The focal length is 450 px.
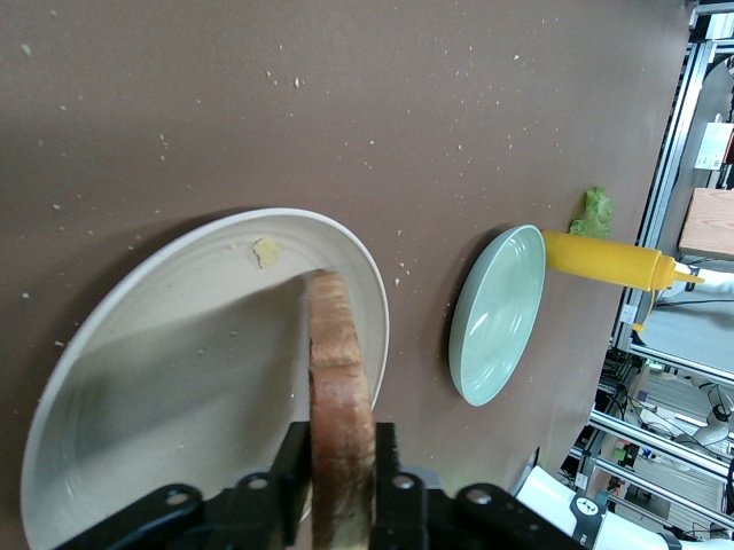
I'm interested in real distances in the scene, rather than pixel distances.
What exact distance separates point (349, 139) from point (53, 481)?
214mm

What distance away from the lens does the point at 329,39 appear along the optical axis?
0.758 ft

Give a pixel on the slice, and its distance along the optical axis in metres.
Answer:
(338, 356), 0.174 metres

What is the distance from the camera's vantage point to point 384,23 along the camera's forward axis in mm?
259

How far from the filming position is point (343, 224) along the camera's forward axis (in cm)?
27.6

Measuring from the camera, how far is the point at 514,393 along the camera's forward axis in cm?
67.3

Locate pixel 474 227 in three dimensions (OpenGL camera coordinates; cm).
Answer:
(9.7, 5.0, -41.9)

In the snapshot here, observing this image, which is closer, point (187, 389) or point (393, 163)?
point (187, 389)

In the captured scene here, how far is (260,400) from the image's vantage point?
247mm

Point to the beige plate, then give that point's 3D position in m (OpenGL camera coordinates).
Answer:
(173, 379), at (-0.089, -0.045, -0.200)

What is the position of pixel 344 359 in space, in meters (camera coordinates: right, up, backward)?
(-0.010, -0.031, -0.173)

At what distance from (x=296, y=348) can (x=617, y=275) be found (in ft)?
1.37

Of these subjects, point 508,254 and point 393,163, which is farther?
point 508,254

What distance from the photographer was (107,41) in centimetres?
15.6

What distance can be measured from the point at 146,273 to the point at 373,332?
0.16 metres

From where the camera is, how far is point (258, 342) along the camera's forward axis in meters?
0.24

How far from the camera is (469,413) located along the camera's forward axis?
545 mm

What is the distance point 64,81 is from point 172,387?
0.419ft

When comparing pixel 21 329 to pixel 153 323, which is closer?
pixel 21 329
